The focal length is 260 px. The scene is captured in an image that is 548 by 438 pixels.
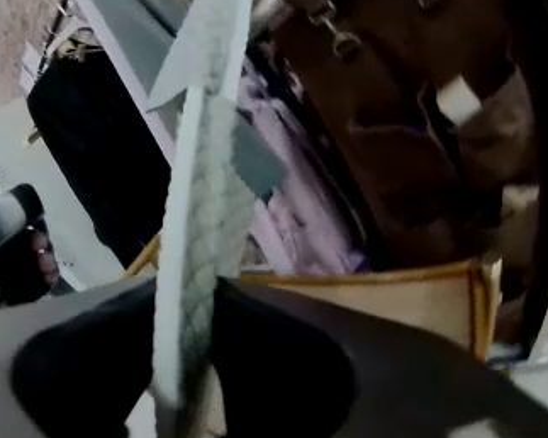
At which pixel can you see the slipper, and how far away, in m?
[202,226], 0.091 m

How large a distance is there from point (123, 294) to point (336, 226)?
49.3cm

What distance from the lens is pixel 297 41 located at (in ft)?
0.906

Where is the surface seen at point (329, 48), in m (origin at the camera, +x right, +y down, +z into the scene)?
(0.076, -0.187, 0.261)

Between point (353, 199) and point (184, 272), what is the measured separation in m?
0.514

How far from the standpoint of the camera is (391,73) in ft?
0.878

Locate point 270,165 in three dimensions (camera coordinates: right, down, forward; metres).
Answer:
(-0.003, -0.076, 0.372)

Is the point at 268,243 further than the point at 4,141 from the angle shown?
No

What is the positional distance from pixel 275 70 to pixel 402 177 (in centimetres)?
32.2

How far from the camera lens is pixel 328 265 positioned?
1.822 ft

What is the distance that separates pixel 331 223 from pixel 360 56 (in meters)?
0.327

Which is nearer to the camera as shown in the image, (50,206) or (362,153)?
(362,153)

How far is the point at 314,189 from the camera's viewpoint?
0.508 m

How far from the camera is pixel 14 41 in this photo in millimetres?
743

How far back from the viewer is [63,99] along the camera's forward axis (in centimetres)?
49.0

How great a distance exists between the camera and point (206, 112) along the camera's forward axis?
8.7cm

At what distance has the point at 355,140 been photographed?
1.206 feet

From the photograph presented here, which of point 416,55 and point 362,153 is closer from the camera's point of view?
point 416,55
